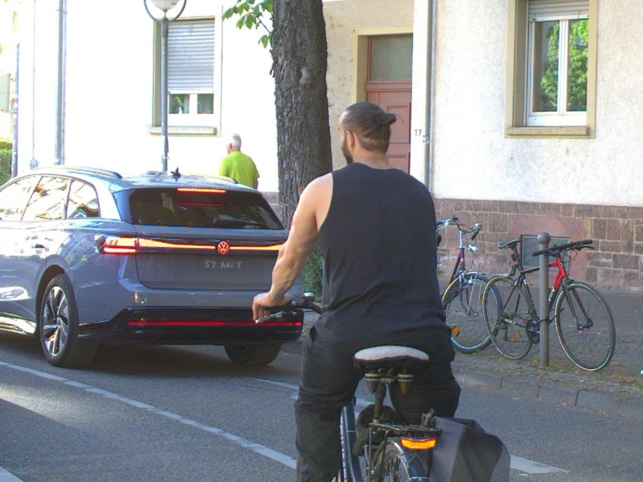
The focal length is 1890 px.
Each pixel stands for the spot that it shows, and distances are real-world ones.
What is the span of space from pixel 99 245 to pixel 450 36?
33.4 feet

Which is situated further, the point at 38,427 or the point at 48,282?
the point at 48,282

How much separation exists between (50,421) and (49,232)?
12.0 ft

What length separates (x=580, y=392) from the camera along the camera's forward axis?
13.1m

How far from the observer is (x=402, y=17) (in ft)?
81.0

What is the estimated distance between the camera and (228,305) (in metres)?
13.9

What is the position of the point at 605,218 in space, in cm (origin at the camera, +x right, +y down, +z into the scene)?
(322, -26, 2141)

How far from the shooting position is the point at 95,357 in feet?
46.9

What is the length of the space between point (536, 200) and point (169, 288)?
9.33 meters

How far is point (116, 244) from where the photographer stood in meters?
13.8

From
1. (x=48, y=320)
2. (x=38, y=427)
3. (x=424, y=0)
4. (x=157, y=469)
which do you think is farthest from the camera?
(x=424, y=0)

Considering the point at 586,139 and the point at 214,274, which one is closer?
the point at 214,274

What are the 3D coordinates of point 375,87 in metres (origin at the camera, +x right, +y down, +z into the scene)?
(0.73, -2.06, 25.45)

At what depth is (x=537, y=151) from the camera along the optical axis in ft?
73.5

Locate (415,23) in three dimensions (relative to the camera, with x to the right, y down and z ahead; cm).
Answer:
(122, -282, 2465)

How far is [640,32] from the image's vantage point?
21.0 metres

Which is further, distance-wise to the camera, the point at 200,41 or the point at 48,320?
the point at 200,41

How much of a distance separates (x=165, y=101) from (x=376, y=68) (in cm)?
364

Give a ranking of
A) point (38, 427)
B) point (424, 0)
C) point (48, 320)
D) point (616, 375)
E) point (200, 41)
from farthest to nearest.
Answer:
point (200, 41), point (424, 0), point (48, 320), point (616, 375), point (38, 427)

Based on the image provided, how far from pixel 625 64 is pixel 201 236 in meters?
8.70

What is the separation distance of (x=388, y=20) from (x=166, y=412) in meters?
13.7

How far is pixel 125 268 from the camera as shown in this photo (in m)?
13.9

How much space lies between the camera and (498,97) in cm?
2292
